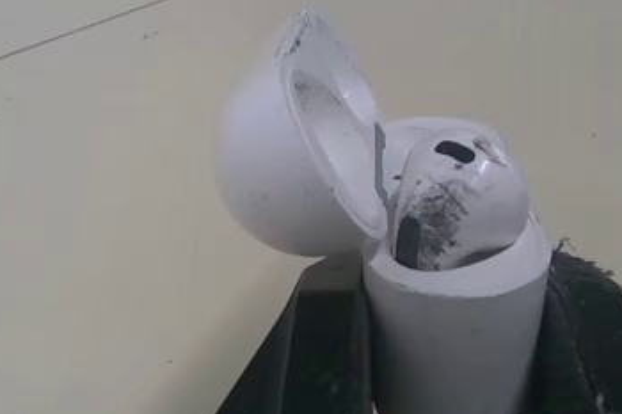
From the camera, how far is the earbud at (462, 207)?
Approximately 7.1 cm
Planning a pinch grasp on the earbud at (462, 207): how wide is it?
Approximately 1.4 cm
